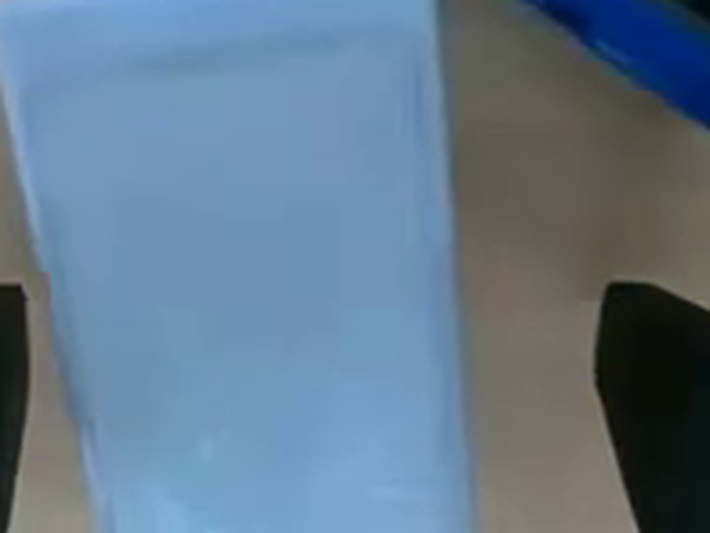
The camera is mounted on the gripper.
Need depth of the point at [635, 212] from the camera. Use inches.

Roughly 4.5 inches from the viewpoint.

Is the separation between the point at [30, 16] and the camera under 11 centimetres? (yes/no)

yes

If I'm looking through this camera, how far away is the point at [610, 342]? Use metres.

0.110 metres from the camera.

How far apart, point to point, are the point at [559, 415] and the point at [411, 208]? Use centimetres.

roughly 3.9 centimetres

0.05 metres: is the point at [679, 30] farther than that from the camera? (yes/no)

yes

